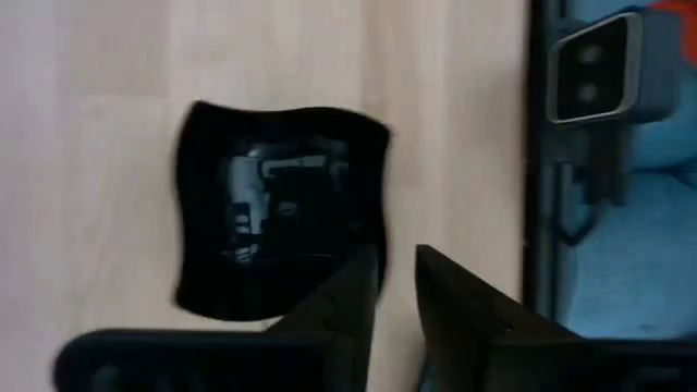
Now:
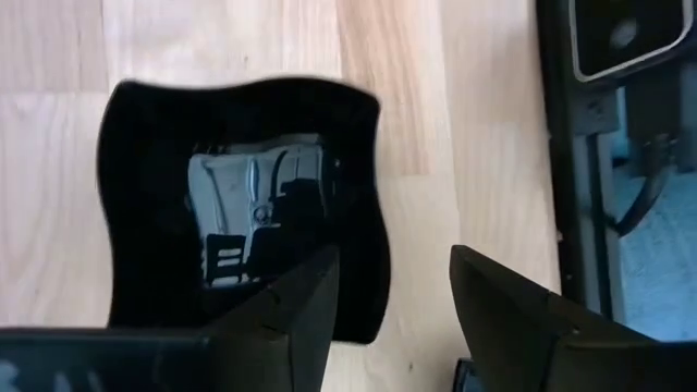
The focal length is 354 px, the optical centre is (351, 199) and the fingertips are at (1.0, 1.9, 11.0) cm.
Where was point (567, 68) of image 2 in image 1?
[545, 106]
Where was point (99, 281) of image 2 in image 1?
[163, 253]
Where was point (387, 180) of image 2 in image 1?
[390, 188]
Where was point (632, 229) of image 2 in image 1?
[578, 242]
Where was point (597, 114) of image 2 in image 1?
[565, 147]
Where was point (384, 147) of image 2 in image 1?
[390, 163]
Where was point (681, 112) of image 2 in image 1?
[618, 160]
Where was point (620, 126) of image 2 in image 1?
[578, 161]
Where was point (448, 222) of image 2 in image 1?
[435, 225]
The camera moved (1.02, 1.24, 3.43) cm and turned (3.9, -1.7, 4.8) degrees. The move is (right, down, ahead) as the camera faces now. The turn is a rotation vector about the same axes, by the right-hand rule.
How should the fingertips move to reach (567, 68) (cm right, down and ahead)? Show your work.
In image 1: (545, 106)
Lens distortion: small
Corrected for the turn = (545, 106) rotated by (-3.9, 1.7, -4.8) degrees = (548, 114)
Disparity in y = 114 - 68 = 46 px
Pixels from centre = 114 - 199 = -85 px
Depth = (focal length × move down - pixels from centre × move ahead) / disparity = (354 × 1.24 - (-85) × 3.43) / 46 = (438.96 - (-291.55)) / 46 = 730.51 / 46 = 15.9 cm
Right of the camera ≈ 9.8 cm
Down from the camera ≈ -6.0 cm
Offset = (right, down, depth) - fingertips = (9.8, -6.0, 15.9) - (1.0, 1.9, 11.0) = (8.8, -7.9, 4.9) cm
Between the fingers? no
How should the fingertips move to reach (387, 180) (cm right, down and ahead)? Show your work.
In image 1: (390, 188)
Lens distortion: small
Corrected for the turn = (390, 188) rotated by (-3.9, 1.7, -4.8) degrees = (401, 208)
Disparity in y = 208 - 180 = 28 px
Pixels from centre = 208 - 199 = 9 px
Depth = (focal length × move down - pixels from centre × move ahead) / disparity = (354 × 1.24 - 9 × 3.43) / 28 = (438.96 - 30.87) / 28 = 408.09 / 28 = 14.6 cm
Right of the camera = (x - centre x) × depth / focal length = (387 - 351) × 14.6 / 354 = 1.5 cm
Down from the camera = (y - centre y) × depth / focal length = (180 - 199) × 14.6 / 354 = -0.8 cm
Offset = (right, down, depth) - fingertips = (1.5, -0.8, 14.6) - (1.0, 1.9, 11.0) = (0.5, -2.7, 3.6) cm
Between the fingers? no
